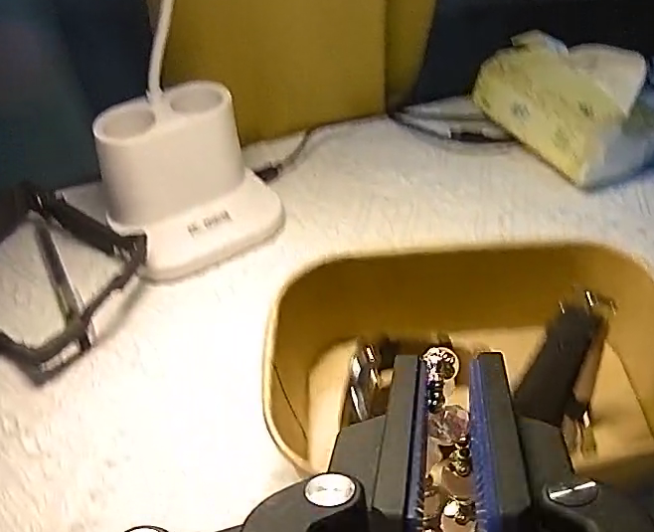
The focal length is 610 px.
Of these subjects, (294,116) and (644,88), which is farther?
(644,88)

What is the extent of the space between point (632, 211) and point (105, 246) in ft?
1.091

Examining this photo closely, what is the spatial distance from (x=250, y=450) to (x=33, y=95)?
0.279 meters

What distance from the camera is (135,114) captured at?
1.169 ft

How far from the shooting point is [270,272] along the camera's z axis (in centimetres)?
34.3

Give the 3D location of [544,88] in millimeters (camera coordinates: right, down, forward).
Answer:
(144, -119, 381)

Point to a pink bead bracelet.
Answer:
[449,460]

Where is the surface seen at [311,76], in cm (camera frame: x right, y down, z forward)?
(-1.4, -13.6, 43.0)

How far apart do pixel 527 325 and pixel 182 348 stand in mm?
171

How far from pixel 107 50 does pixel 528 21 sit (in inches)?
14.66

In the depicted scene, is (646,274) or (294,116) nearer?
(646,274)

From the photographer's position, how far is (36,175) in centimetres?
41.0

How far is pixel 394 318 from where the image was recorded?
0.930 feet

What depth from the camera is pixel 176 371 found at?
11.42 inches

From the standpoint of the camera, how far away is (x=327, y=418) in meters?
0.257

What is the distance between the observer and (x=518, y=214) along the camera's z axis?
14.51 inches

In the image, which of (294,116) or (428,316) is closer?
(428,316)

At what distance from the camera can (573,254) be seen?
261 mm
